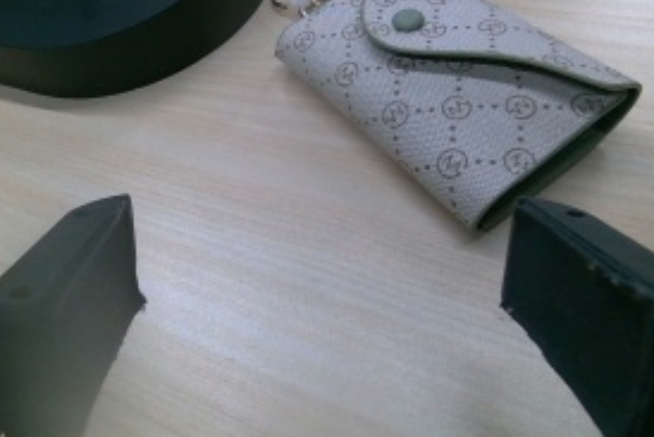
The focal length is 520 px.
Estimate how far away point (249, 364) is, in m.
0.15
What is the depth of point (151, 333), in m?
0.16
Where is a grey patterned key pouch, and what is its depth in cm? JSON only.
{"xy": [488, 103], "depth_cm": 15.3}
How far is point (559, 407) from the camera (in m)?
0.13
